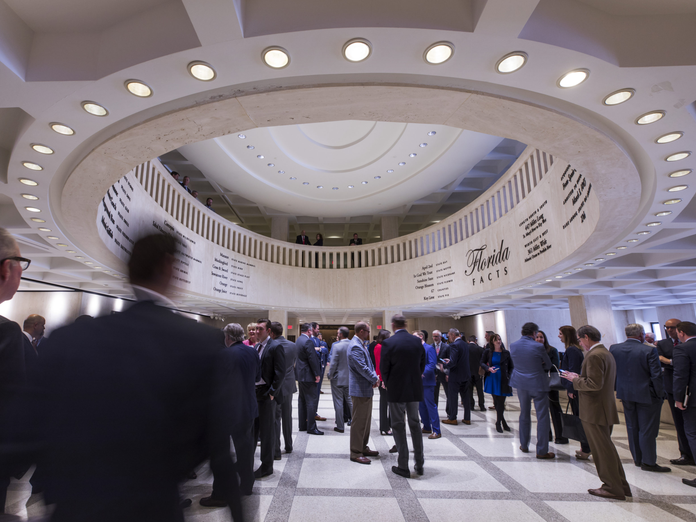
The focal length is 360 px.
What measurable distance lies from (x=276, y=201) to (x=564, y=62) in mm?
10794

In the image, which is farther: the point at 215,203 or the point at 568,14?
the point at 215,203

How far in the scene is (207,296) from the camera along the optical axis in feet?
30.1

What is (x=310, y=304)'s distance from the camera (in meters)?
12.4

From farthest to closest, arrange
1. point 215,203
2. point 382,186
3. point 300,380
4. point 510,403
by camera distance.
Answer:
point 215,203 → point 382,186 → point 510,403 → point 300,380

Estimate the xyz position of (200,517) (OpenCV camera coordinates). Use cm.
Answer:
(-115, 199, 277)

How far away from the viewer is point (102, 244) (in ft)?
18.1

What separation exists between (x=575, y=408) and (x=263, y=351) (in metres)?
4.32

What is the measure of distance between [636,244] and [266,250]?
385 inches

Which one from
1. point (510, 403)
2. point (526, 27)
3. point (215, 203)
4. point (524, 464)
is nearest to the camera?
point (526, 27)

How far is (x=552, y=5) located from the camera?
7.26ft

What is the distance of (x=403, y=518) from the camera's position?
293 centimetres

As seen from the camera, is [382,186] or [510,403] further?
[382,186]

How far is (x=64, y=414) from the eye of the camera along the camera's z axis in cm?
82

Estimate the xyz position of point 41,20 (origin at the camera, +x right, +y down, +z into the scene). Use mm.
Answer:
(-2054, -1611, 2349)

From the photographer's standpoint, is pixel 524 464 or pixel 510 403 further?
pixel 510 403

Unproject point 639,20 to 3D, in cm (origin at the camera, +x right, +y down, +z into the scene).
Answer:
(183, -151, 235)

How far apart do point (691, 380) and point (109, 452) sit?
204 inches

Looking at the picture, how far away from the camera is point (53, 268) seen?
7.14 meters

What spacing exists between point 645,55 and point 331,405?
772cm

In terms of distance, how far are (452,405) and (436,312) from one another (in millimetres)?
9127

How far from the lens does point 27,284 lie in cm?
796

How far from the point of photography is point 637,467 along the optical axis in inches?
167
